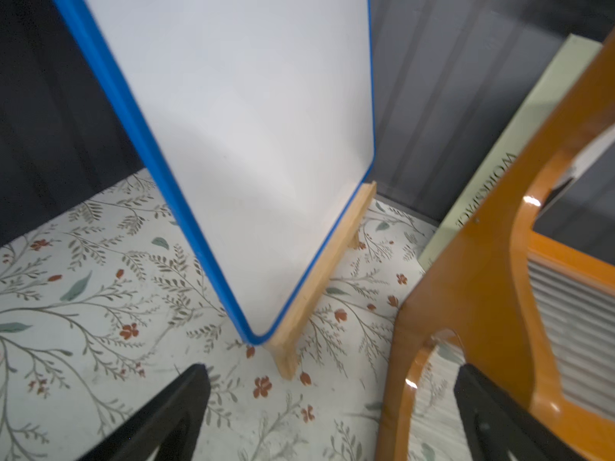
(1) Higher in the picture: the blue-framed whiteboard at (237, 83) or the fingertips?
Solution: the blue-framed whiteboard at (237, 83)
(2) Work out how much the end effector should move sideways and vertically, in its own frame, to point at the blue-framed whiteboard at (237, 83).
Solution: left: 1.9 in, up: 3.6 in
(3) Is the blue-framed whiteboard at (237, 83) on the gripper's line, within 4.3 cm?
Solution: no
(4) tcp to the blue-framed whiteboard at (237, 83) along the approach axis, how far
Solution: 3.5 in
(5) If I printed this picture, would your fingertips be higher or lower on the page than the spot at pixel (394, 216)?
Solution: lower
